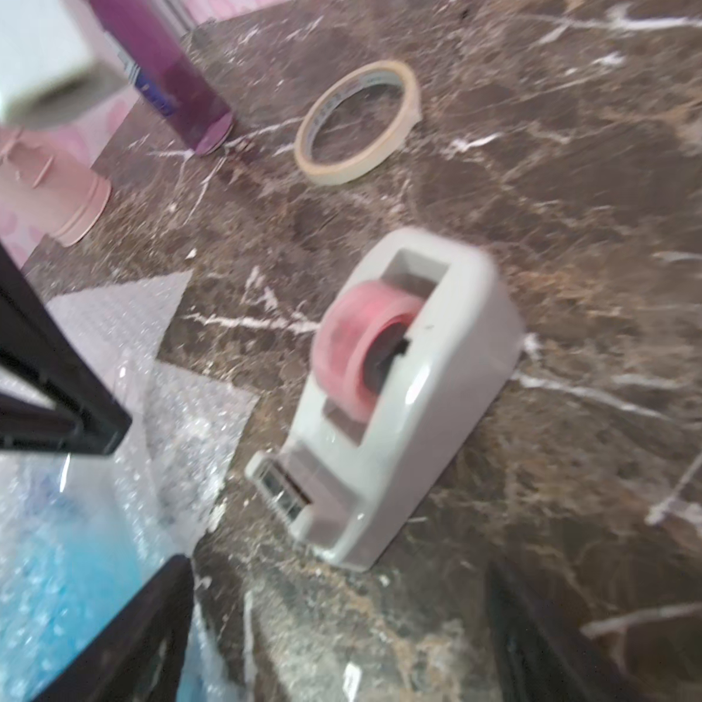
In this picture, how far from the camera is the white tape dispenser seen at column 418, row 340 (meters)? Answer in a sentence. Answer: The distance from the camera to the white tape dispenser seen at column 418, row 340 is 0.13m.
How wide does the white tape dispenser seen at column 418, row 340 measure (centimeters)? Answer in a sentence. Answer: A grasp on the white tape dispenser seen at column 418, row 340 requires a jaw opening of about 7cm.
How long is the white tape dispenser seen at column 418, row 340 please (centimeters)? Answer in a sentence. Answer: Along its longest axis, the white tape dispenser seen at column 418, row 340 measures 11cm.
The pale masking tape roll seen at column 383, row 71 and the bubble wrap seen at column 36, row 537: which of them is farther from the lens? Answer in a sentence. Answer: Of the pale masking tape roll seen at column 383, row 71 and the bubble wrap seen at column 36, row 537, the one with the larger depth is the pale masking tape roll.
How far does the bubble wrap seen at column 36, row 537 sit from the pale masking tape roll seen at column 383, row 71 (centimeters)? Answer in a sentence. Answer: The pale masking tape roll seen at column 383, row 71 and the bubble wrap seen at column 36, row 537 sit about 32cm from each other.
